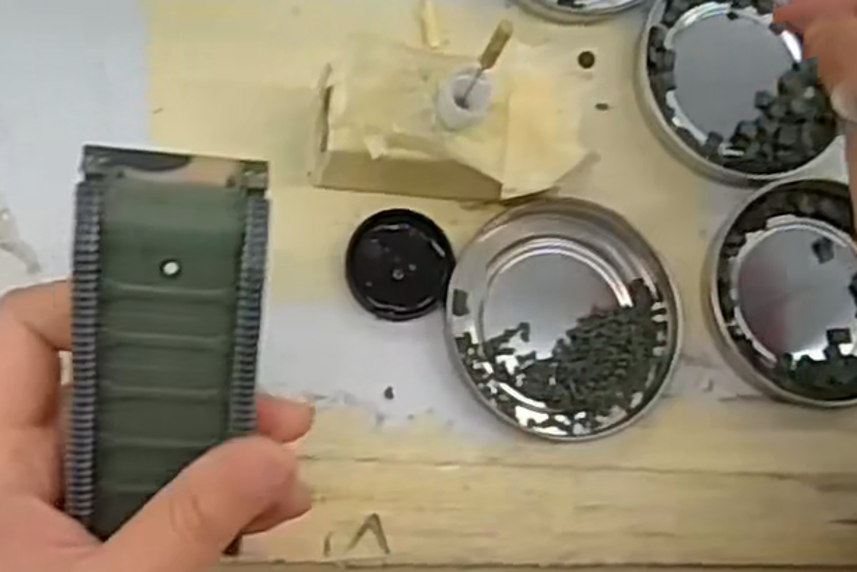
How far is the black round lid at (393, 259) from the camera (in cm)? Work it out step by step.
Edges: (399, 208), (399, 323)
Physical span ≈ 3.8 cm
Apparent span = 323 − 208 = 115 px
Focal length ≈ 910 px
Distance from the camera = focal length × physical span ÷ apparent span = 910 × 3.8 ÷ 115 = 30.1 cm
